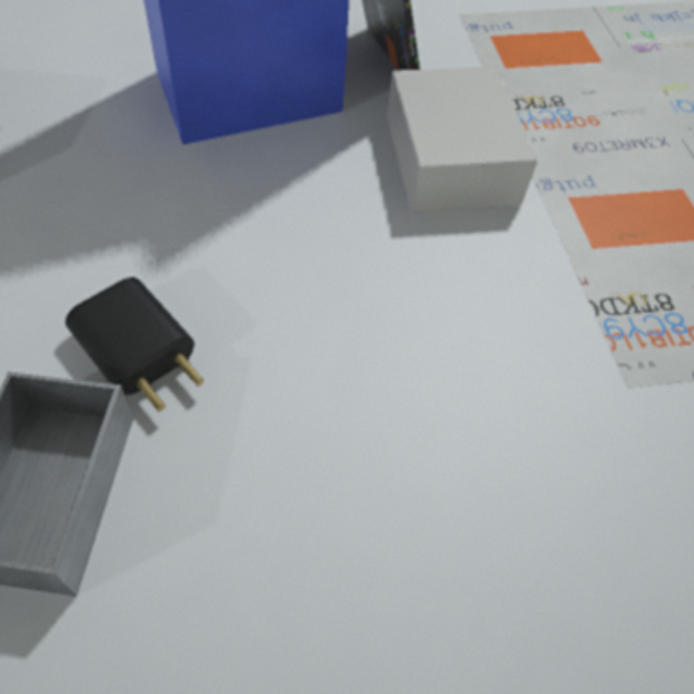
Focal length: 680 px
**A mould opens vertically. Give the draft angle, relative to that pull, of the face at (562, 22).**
90°.

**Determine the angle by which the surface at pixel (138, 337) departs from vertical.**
90°.

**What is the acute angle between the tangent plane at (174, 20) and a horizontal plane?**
90°.

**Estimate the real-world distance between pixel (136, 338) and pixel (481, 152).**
7.4 in.

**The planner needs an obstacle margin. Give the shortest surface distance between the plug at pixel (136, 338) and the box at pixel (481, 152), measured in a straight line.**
5.3 in.

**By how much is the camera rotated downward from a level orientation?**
55°.

